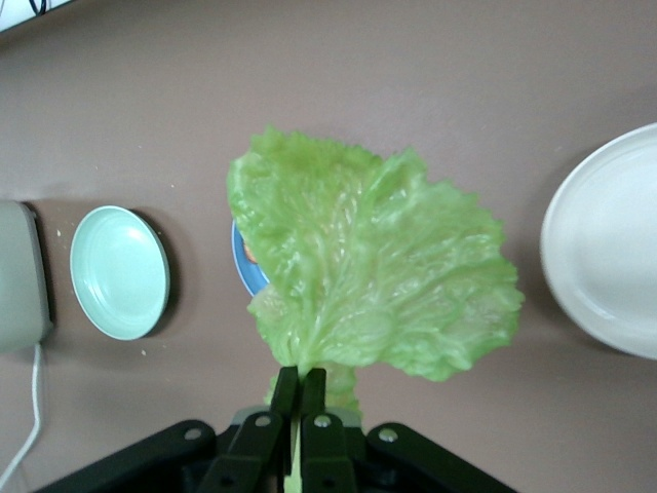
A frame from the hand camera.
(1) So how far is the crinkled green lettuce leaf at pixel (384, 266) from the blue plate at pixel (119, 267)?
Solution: About 56.4 centimetres apart.
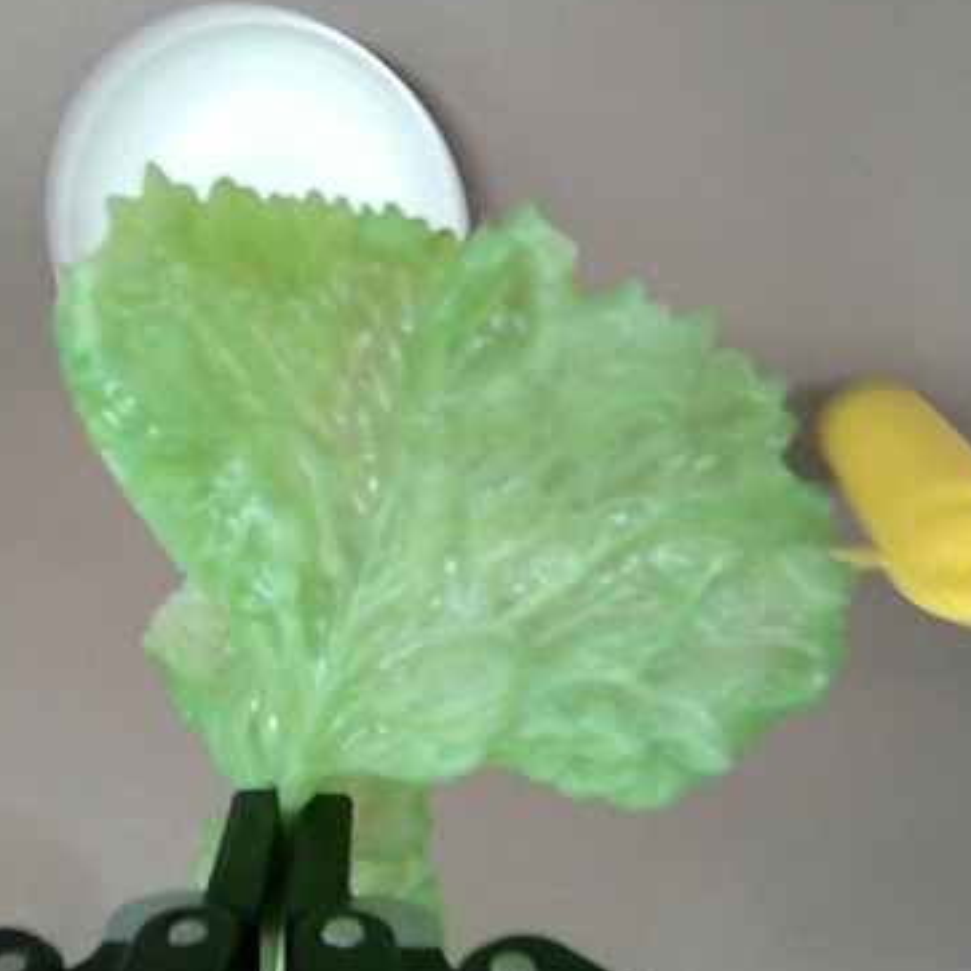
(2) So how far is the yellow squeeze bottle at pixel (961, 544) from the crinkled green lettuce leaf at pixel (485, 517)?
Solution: About 25.0 centimetres apart.
